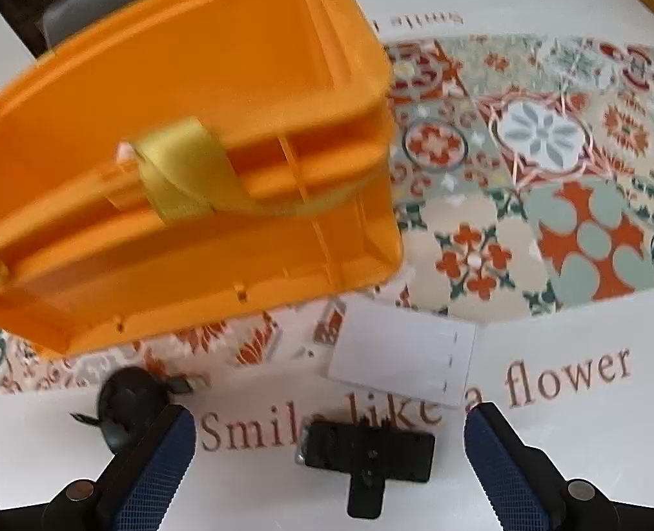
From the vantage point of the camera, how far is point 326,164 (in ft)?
0.46

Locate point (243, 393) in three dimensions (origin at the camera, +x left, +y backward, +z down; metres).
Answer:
(0.051, -0.229, 0.077)

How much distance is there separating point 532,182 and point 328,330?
0.18 m

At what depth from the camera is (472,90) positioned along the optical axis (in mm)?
308

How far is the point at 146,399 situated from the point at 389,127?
0.20 meters

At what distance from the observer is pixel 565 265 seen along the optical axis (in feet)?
0.74

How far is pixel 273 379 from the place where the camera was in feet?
0.76

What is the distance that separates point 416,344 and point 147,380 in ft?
0.53

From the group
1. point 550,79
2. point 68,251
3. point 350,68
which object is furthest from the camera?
point 550,79

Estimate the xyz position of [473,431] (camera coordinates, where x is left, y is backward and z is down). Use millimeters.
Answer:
(-42, -101, 46)

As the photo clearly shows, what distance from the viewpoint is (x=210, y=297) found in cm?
24.3

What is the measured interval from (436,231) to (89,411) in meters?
0.28

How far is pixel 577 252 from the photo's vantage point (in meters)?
0.23

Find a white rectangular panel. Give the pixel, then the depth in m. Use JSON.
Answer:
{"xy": [401, 358], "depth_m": 0.206}

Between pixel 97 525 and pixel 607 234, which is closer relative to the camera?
pixel 97 525

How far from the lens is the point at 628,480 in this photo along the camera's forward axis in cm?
16.0

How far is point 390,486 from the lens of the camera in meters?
0.19

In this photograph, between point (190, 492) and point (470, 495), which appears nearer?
point (470, 495)
